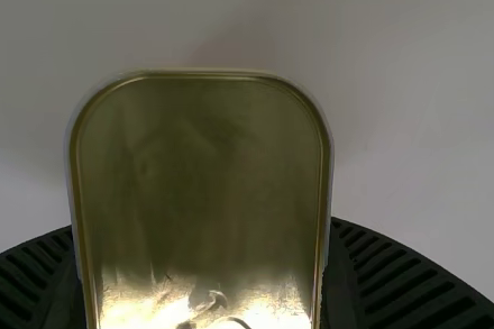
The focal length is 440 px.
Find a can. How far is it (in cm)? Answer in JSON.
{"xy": [200, 168], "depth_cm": 9.2}
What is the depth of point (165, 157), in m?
0.091
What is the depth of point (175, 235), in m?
0.094
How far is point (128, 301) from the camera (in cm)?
9.5
